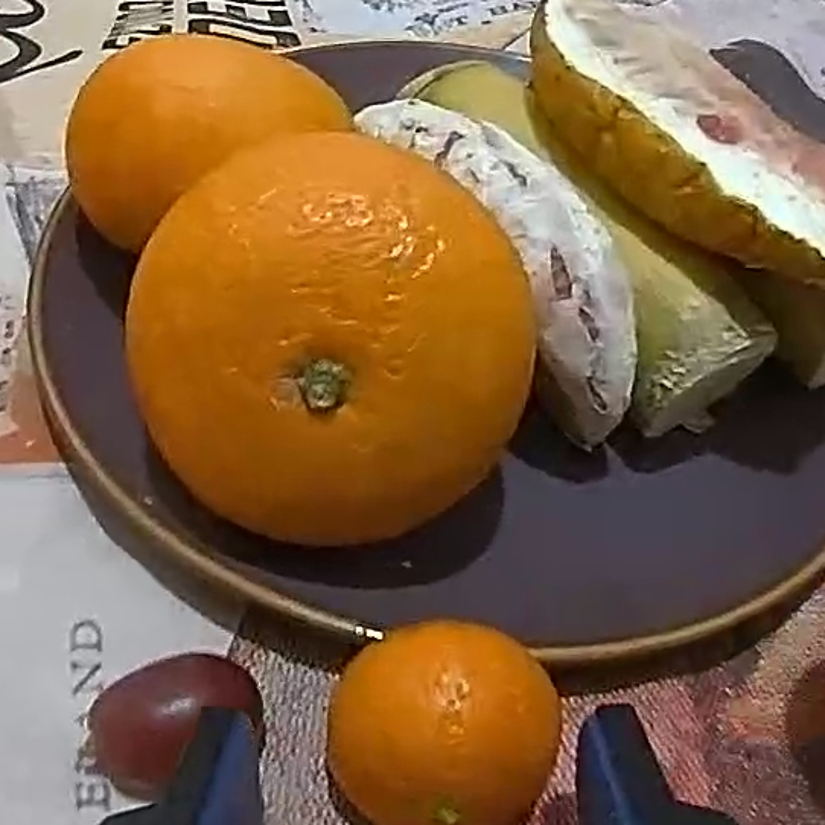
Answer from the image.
Q: Which side of the small orange fruit at (x=440, y=719), left or right from the camera's view, can a gripper come in from sideways with no risk of bumping the peeled pomelo segment at (x=635, y=99)?
A: Left
Q: From the middle of the image, which direction, right or left, should a sideways sweep go so that it reaches the border having never met the dark plate at (x=635, y=547)?
A: Left
Q: If you convert top-origin pixel y to y-up coordinates using y' = height - y, which has the smaller y', the large orange at (x=331, y=334) or the peeled pomelo segment at (x=635, y=99)?
A: The large orange
Q: If the image were spun half a turn in its own plane, would the peeled pomelo segment at (x=635, y=99) lie to the left or right of the large orange at (x=331, y=334)?
A: Left
